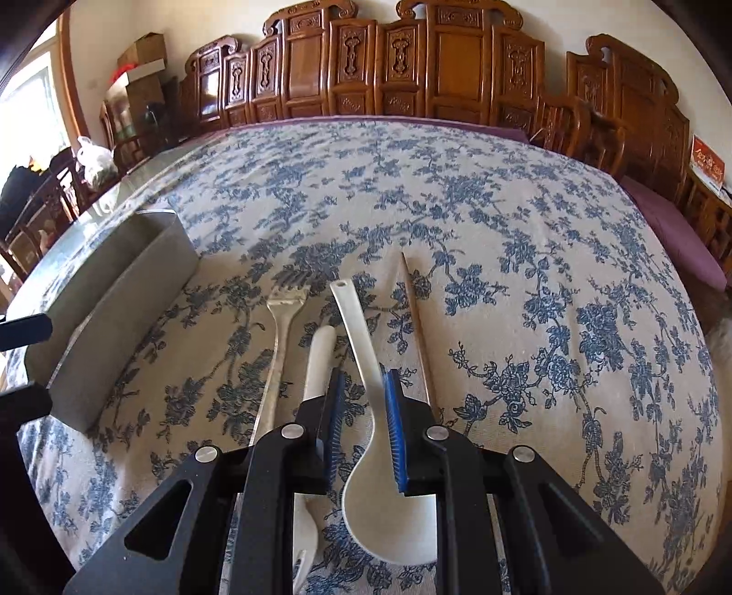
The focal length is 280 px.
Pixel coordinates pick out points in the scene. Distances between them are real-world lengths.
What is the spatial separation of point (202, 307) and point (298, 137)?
43.4cm

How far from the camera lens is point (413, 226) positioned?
0.241 meters

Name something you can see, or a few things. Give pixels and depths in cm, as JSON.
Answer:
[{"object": "metal fork", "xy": [279, 339], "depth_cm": 17.3}, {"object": "white spoon", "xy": [366, 353], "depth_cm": 15.5}, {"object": "chopstick", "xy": [417, 321], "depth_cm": 17.5}, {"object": "white plastic fork", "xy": [316, 362], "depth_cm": 15.5}]

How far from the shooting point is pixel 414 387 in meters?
0.148

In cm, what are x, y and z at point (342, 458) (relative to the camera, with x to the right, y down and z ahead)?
(-1.1, 7.4, 12.6)

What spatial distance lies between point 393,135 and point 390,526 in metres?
0.524

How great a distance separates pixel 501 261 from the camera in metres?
0.207

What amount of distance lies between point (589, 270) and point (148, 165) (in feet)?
3.573

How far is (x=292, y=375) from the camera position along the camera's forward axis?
157 mm

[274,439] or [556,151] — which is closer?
[274,439]

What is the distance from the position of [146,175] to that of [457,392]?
86.3cm

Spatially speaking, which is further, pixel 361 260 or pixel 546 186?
pixel 546 186

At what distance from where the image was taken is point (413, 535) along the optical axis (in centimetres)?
9.2

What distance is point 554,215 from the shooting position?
0.253 meters

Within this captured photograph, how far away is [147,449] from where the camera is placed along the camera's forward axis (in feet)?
0.404

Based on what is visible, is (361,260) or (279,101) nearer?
(361,260)

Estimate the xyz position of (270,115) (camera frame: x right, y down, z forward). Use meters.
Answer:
(-0.492, -1.010, 1.160)

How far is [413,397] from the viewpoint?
0.145 meters
